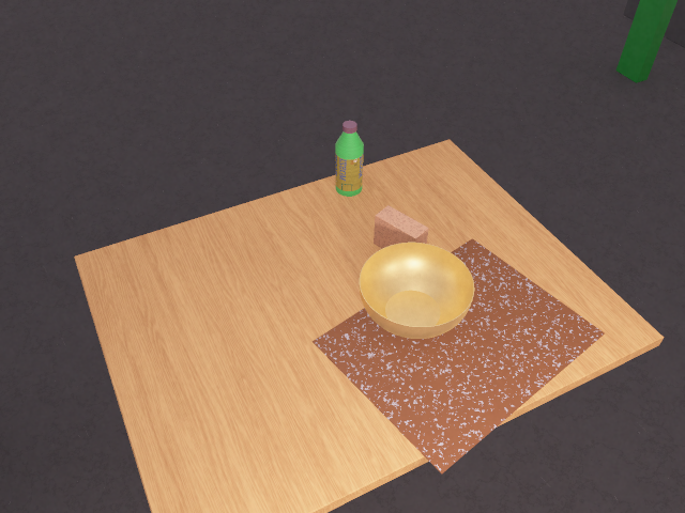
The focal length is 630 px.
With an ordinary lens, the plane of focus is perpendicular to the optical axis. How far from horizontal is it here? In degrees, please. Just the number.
45

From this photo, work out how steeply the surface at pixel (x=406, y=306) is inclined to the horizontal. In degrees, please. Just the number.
0

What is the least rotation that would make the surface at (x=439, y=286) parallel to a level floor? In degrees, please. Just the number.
40

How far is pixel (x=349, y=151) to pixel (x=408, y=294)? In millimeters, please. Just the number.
343

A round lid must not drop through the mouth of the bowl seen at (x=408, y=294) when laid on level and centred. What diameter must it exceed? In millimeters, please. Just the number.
203

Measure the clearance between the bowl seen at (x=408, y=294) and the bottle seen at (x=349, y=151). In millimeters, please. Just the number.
256

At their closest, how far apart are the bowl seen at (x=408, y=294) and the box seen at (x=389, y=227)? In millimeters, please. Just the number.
17

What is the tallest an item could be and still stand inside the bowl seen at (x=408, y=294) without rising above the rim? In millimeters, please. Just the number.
80

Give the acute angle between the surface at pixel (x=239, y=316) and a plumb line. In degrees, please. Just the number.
90

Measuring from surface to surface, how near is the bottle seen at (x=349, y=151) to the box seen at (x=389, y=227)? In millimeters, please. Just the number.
141

